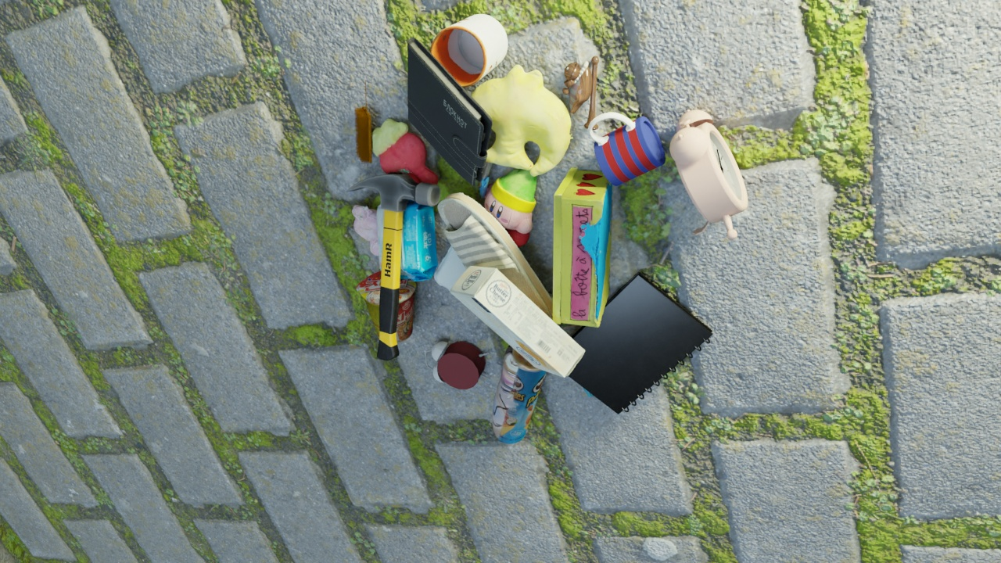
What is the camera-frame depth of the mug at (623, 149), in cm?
102.2
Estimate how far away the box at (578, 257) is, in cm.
110.8
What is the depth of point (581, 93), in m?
1.010
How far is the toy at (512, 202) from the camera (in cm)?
113.6
